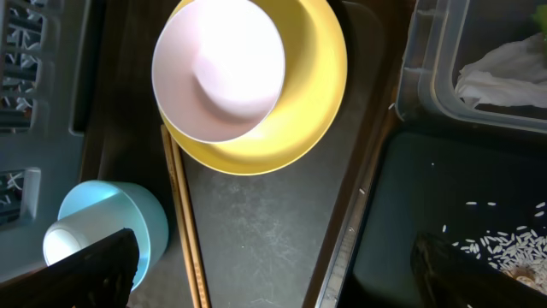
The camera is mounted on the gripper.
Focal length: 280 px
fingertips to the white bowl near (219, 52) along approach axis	20 cm
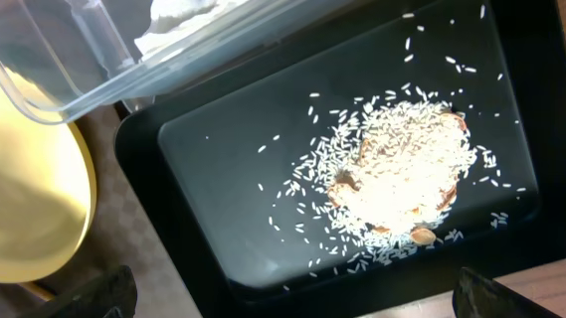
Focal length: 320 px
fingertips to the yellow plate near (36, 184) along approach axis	17 cm
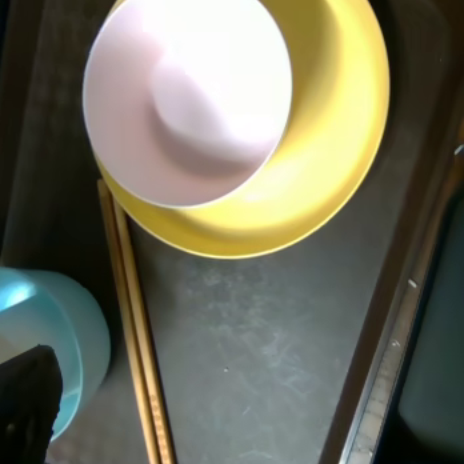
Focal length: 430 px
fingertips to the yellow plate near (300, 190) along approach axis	17 cm
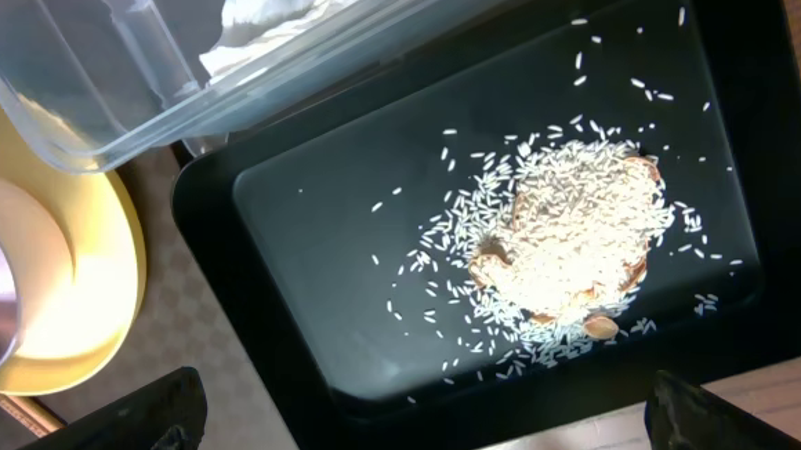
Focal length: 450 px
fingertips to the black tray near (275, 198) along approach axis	16 cm
